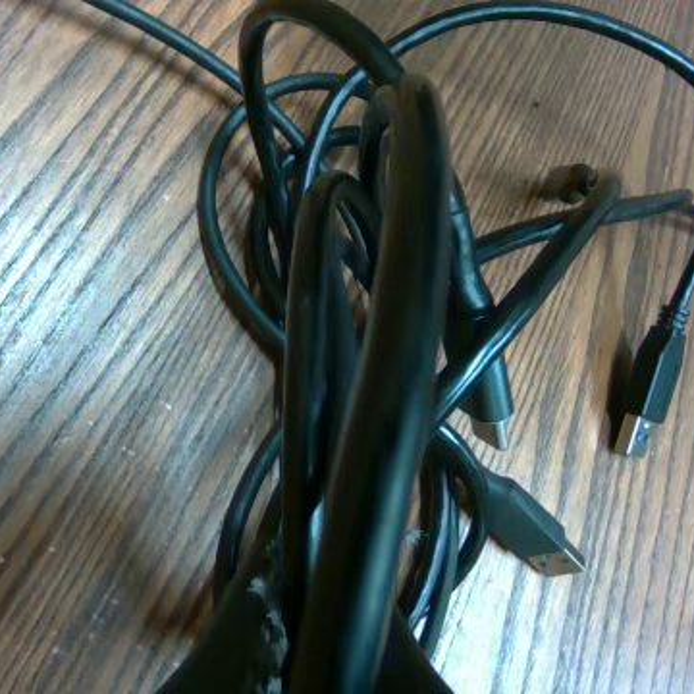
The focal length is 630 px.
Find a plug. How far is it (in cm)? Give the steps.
Pixel: (662, 347)
Edge pixels: (633, 455), (669, 319)
Size in the image = √((669 − 633)² + (455 − 319)²) = 141 px
Real size ≈ 4.6 cm
Distance = focal length × real size / size in the image = 630 × 4.6 / 141 = 20.6 cm
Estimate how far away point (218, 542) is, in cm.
14.2
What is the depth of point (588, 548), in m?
0.19
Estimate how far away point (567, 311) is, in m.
0.20
